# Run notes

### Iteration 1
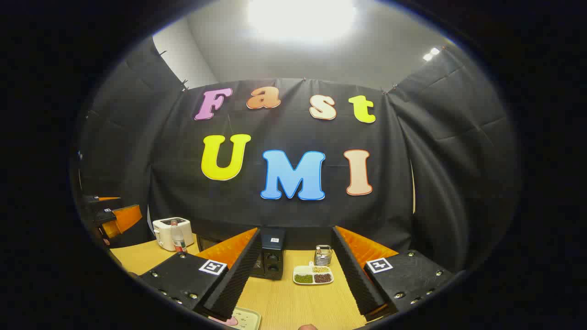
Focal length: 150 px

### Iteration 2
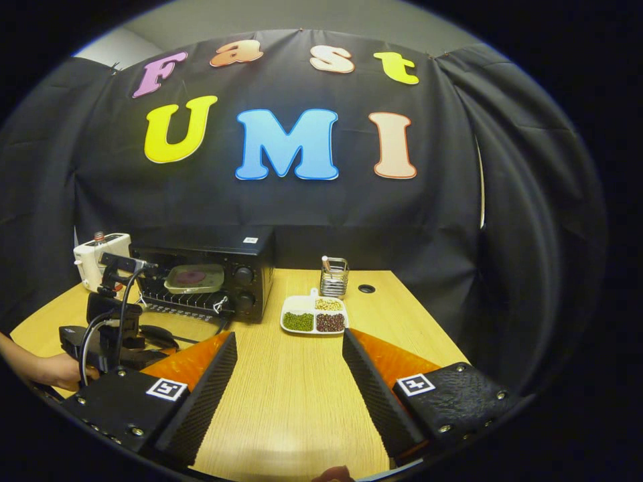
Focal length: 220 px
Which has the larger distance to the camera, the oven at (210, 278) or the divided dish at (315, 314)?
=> The divided dish
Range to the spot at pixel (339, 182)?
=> 73.3 centimeters
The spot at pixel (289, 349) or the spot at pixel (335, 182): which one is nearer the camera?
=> The spot at pixel (289, 349)
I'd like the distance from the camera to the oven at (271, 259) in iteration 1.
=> 41.7 centimeters
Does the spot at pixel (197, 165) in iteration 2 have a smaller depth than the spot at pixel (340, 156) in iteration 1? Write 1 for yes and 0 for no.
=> 1
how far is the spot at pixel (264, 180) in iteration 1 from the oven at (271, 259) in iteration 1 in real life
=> 51.8 centimeters
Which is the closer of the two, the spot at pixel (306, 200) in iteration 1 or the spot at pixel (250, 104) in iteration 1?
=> The spot at pixel (306, 200) in iteration 1
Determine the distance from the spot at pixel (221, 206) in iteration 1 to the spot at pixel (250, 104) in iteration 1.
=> 83.3 centimeters
